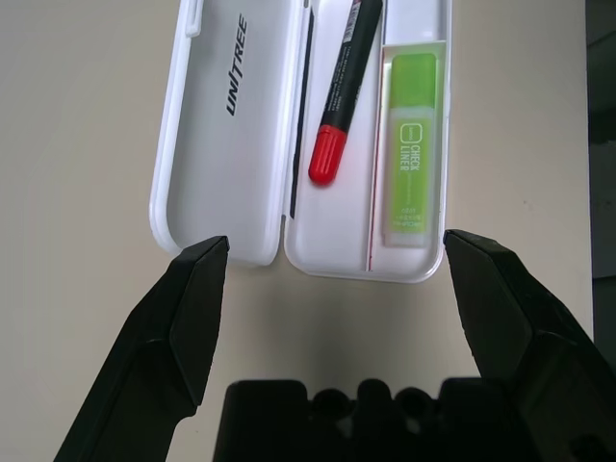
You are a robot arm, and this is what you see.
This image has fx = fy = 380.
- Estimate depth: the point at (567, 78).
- approx. 20.9 centimeters
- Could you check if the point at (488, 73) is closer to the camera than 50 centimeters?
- yes
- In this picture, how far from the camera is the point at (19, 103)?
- approx. 29.5 centimeters
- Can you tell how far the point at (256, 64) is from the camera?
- approx. 20.5 centimeters
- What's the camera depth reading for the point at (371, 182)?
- approx. 21.9 centimeters
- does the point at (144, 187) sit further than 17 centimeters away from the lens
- yes
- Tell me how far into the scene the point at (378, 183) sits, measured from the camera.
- approx. 21.7 centimeters
